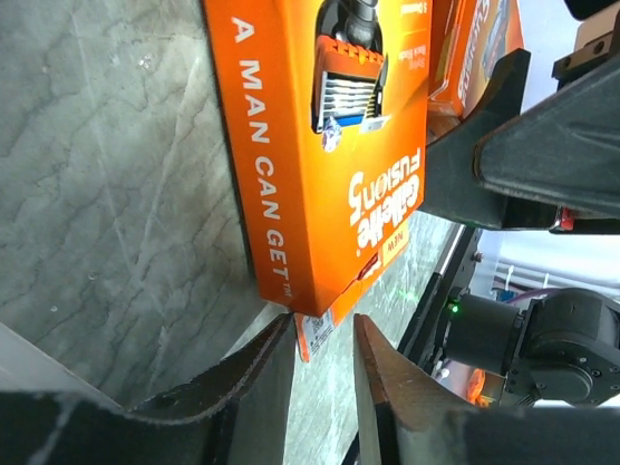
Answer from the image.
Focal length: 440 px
> Fingertips to the orange pack @ (x=322, y=80), what's the distance?
[A] 160 millimeters [B] 76 millimeters [C] 336 millimeters [D] 706 millimeters
[B] 76 millimeters
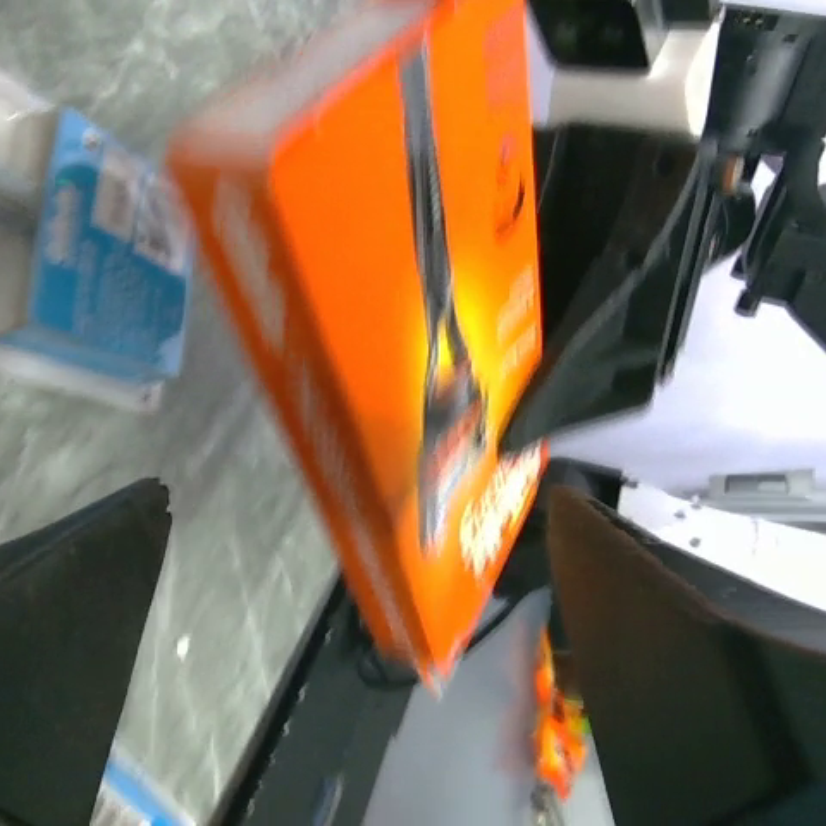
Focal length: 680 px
> Fingertips to the orange pack, what's the distance?
[A] 319 millimeters [B] 66 millimeters [C] 145 millimeters
[B] 66 millimeters
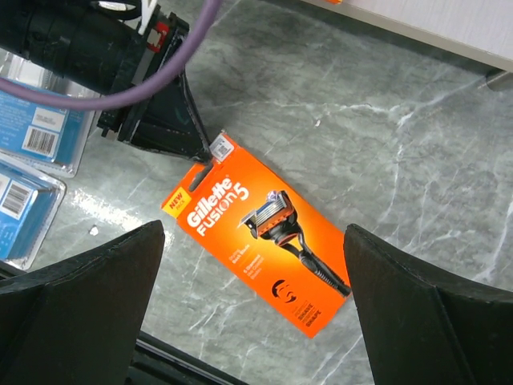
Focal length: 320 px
> Fingertips to the orange pack @ (x=241, y=212), what's the distance?
[A] 162 millimeters [B] 96 millimeters [C] 57 millimeters
[A] 162 millimeters
